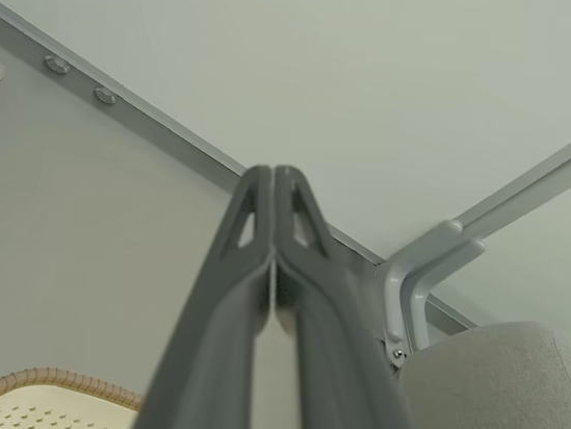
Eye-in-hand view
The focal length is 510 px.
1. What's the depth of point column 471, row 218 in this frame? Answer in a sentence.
The depth of point column 471, row 218 is 0.871 metres.
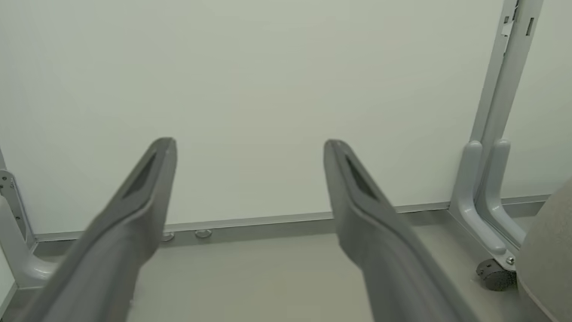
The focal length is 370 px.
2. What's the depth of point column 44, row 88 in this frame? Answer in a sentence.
The depth of point column 44, row 88 is 0.558 metres.
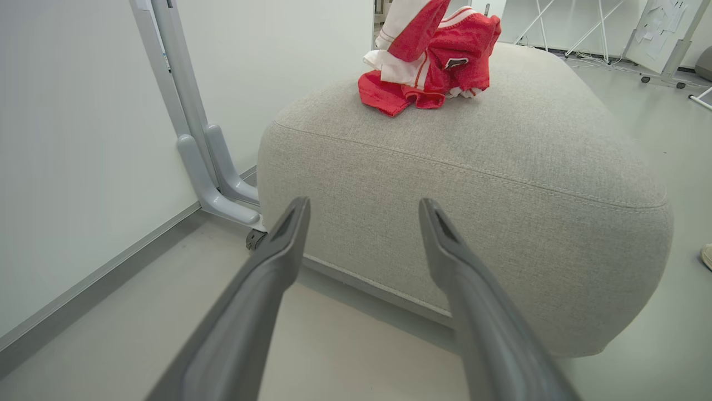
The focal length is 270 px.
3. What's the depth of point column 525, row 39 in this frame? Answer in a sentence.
The depth of point column 525, row 39 is 2.658 metres.
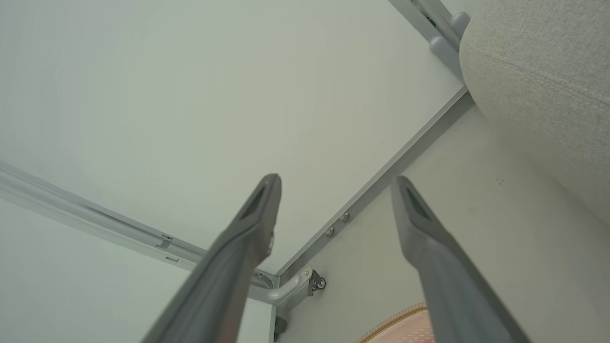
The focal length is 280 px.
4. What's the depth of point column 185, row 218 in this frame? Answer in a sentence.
The depth of point column 185, row 218 is 0.875 metres.
